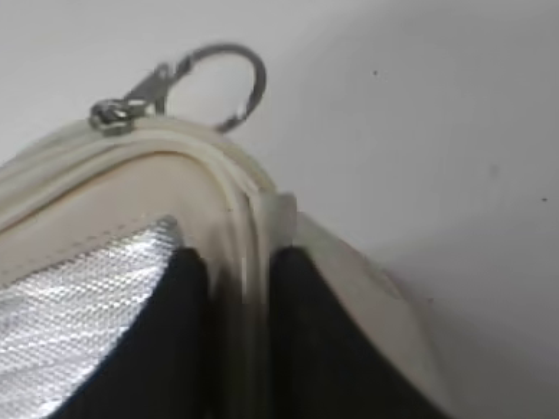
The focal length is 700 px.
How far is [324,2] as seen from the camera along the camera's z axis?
25.7 cm

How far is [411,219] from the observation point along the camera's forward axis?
22.0cm

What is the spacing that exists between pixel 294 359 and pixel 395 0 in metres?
0.186

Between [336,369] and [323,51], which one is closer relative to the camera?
[336,369]

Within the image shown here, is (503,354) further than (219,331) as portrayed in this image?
Yes

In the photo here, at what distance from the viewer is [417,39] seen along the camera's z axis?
237 millimetres

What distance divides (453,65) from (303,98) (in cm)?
5.2

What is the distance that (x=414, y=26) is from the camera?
23.9 cm

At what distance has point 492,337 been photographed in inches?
7.96

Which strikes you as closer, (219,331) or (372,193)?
(219,331)

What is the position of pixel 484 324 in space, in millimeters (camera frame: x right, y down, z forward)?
(57, 32, 204)

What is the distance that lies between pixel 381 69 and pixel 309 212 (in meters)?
0.054

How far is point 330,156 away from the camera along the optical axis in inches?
9.40

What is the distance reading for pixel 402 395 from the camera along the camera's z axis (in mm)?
79

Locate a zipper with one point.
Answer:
(218, 161)

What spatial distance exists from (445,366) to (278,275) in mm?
114

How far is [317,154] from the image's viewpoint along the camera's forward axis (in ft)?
0.791

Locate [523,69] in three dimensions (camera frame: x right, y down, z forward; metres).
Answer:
(0.075, -0.043, 0.219)
